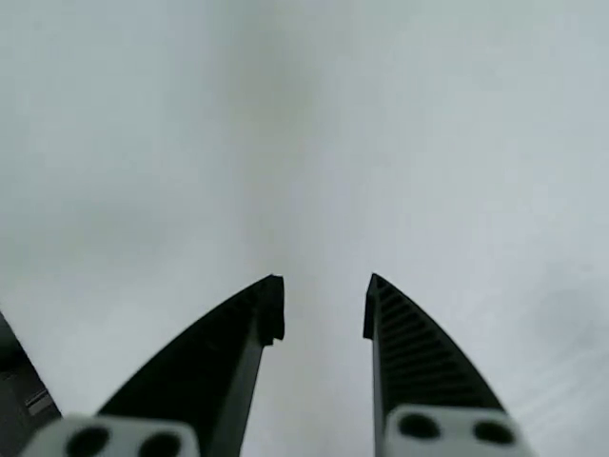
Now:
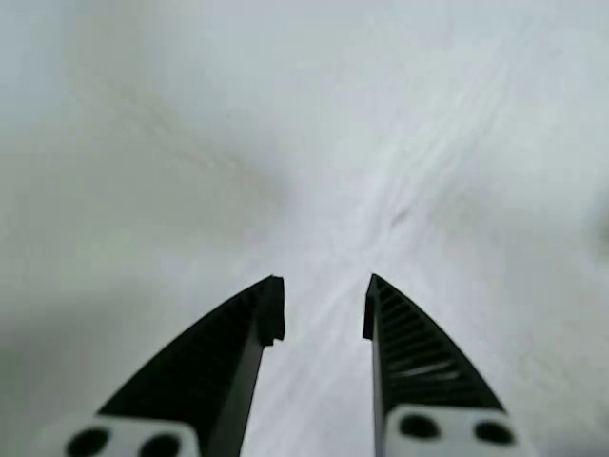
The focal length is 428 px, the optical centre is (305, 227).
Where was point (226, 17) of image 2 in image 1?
[605, 78]
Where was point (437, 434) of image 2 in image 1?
on the gripper
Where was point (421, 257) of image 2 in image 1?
out of view
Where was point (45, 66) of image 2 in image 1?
[452, 80]
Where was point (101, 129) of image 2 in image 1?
[483, 143]
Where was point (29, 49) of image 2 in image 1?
[442, 64]
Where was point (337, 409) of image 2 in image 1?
[606, 414]
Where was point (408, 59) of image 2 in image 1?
out of view
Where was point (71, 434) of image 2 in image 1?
on the gripper
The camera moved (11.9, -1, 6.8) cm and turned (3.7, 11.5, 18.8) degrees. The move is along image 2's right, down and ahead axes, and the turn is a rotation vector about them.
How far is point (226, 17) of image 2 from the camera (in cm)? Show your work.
In image 1: (605, 78)
Lens distortion: small
Corrected for the turn = (605, 78) rotated by (-3.7, -11.5, -18.8) degrees = (438, 56)
Disparity in x = 438 - 226 = 212 px
Pixels from centre = 438 - 305 = 133 px
Depth = (focal length × move right - pixels from centre × move ahead) / disparity = (428 × 11.9 - 133 × 6.8) / 212 = (5093.2 - 904.4) / 212 = 4188.8 / 212 = 19.8 cm
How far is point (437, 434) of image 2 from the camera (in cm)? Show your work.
In image 1: it moves with the camera, so can't triangulate
Depth ≈ 7.3 cm
